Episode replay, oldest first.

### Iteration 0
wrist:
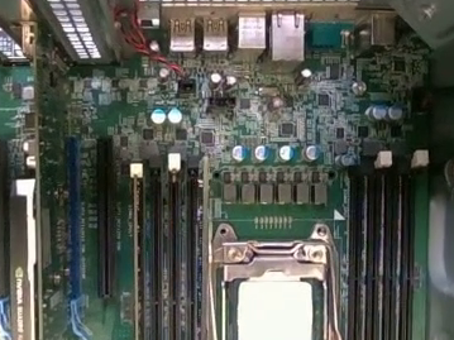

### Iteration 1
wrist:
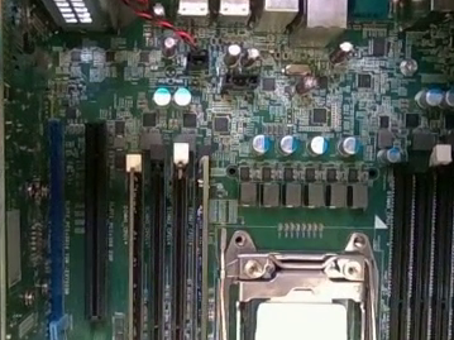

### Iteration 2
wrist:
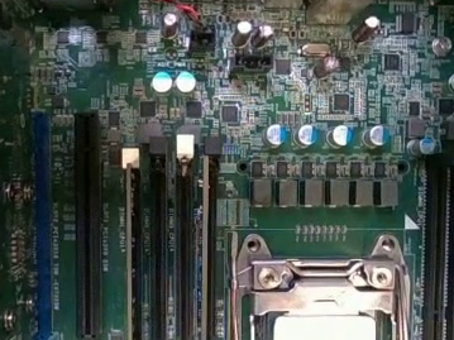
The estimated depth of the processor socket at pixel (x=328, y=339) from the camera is 20 cm.
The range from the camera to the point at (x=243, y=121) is 21 cm.
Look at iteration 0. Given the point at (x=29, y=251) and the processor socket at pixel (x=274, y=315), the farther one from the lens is the processor socket at pixel (x=274, y=315).
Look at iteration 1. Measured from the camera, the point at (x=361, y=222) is 24 cm away.
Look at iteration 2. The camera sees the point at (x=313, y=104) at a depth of 21 cm.
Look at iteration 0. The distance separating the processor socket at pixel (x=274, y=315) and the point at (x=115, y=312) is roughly 9 cm.
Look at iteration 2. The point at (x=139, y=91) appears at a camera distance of 20 cm.
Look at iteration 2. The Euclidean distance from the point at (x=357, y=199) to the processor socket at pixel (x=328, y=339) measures 6 cm.
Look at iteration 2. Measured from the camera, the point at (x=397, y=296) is 21 cm away.
